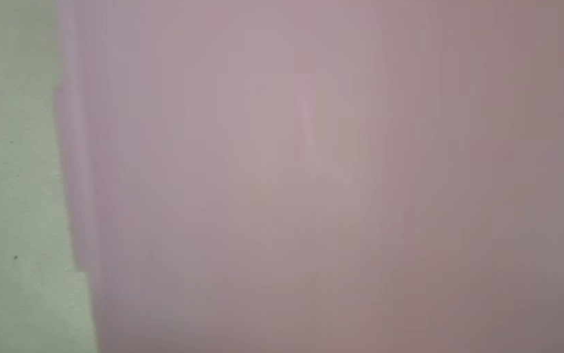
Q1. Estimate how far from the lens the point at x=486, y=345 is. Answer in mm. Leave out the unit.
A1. 60

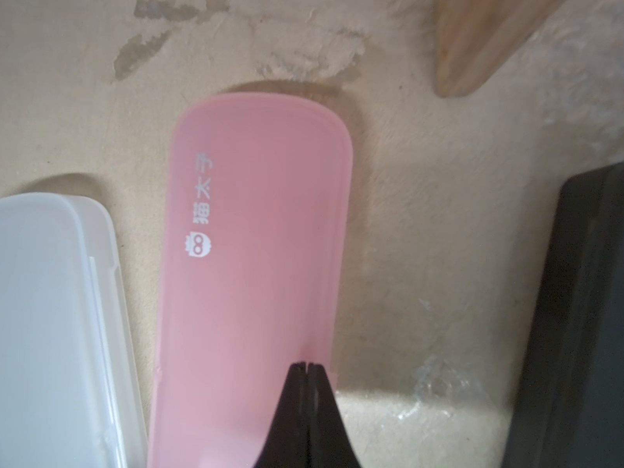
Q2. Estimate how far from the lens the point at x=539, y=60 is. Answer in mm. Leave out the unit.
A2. 101

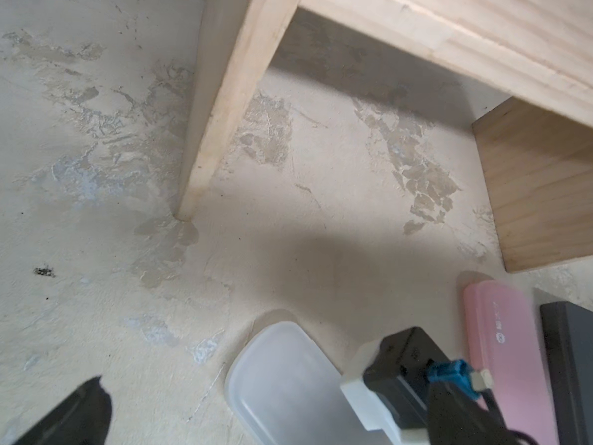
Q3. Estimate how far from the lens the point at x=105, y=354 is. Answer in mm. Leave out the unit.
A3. 216

